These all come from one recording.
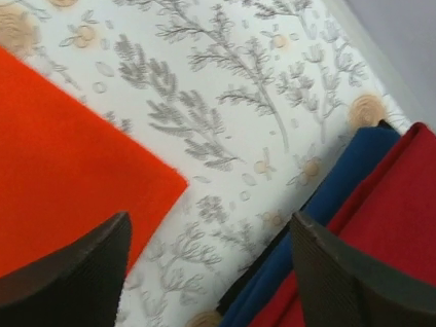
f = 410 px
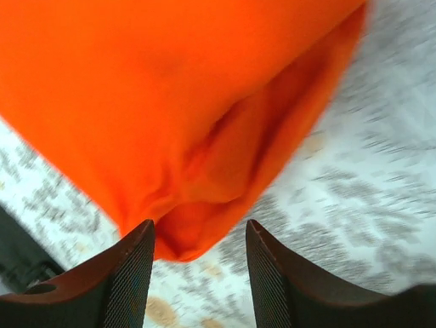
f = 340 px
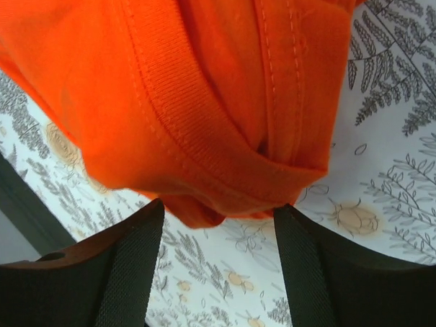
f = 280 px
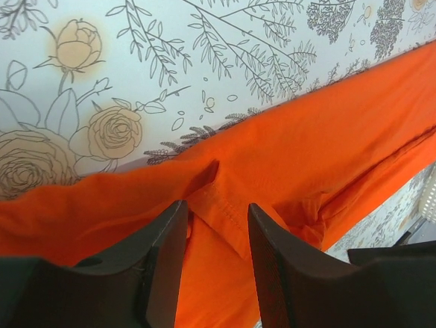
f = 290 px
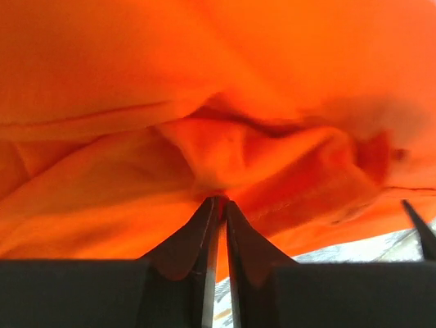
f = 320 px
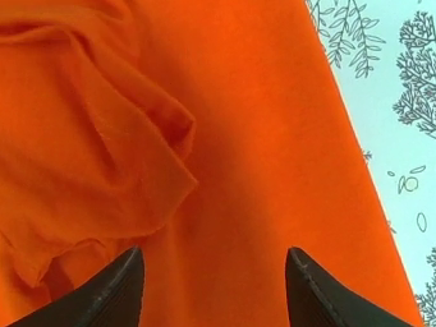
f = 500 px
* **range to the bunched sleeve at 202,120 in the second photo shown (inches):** 6.7
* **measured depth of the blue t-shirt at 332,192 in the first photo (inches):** 10.4
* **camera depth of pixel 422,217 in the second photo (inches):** 7.4
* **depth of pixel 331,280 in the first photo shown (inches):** 3.9
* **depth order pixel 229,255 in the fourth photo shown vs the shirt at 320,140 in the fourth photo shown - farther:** shirt at 320,140 in the fourth photo shown
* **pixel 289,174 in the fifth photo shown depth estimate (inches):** 7.1
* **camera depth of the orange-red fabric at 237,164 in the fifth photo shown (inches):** 5.6
